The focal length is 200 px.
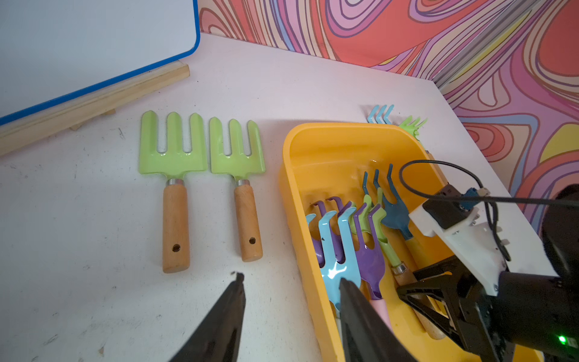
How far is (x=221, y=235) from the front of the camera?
22.5 cm

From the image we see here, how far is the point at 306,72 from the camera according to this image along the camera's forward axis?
423 mm

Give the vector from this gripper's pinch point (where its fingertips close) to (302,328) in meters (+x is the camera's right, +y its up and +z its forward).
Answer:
(0.012, -0.099, 0.119)

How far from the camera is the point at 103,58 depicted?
0.638 ft

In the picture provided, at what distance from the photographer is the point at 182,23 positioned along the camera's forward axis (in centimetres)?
23.6

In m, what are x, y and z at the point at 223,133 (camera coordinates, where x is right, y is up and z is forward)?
(-0.093, 0.058, 0.283)

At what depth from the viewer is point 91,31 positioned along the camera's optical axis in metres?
0.177

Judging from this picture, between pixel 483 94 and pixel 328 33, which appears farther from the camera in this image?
pixel 483 94

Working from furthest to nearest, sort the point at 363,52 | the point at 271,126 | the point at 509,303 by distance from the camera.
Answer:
the point at 363,52 → the point at 271,126 → the point at 509,303

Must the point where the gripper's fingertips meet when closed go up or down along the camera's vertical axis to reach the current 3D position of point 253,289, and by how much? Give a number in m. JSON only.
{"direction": "down", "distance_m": 0.060}

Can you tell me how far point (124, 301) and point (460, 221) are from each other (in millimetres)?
316

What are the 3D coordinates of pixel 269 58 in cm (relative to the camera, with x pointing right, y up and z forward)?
(-4.0, 21.9, 39.9)

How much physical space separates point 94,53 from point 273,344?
30.9 centimetres

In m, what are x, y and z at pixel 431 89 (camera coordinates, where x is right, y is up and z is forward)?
(0.445, 0.260, 0.637)

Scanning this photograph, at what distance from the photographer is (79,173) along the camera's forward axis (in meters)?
0.202

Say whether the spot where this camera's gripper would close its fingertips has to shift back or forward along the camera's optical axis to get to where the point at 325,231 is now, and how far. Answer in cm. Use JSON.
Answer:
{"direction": "forward", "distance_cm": 14.0}

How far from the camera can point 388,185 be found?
351 millimetres

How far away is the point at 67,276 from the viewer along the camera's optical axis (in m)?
0.168

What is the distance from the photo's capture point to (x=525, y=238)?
450mm

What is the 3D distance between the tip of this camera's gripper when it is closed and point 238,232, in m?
0.135

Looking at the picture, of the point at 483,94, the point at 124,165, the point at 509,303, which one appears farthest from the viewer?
the point at 483,94

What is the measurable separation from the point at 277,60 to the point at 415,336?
0.472 metres

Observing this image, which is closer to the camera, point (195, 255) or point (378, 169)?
point (195, 255)

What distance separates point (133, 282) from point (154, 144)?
5.47 inches

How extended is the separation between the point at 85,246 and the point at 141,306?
7.1 centimetres

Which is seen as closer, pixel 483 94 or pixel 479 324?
pixel 479 324

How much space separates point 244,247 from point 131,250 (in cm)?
10.4
